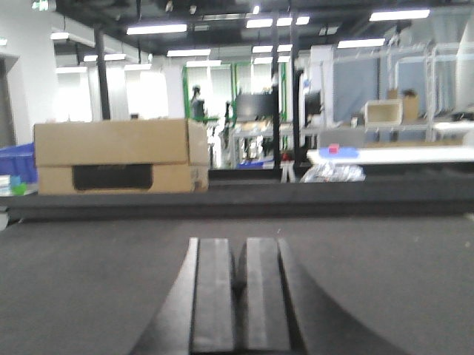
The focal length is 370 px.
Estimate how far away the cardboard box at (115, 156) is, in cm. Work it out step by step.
True size ≈ 51.3 cm
Edges: (35, 158), (207, 155)
Size in pixels = √((207 - 35)² + (158 - 155)²) = 172 px
Depth = focal length · true size / size in pixels = 370 · 51.3 / 172 = 110.4 cm
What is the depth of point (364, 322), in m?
0.522
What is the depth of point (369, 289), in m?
0.612
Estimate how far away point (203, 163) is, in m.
1.203
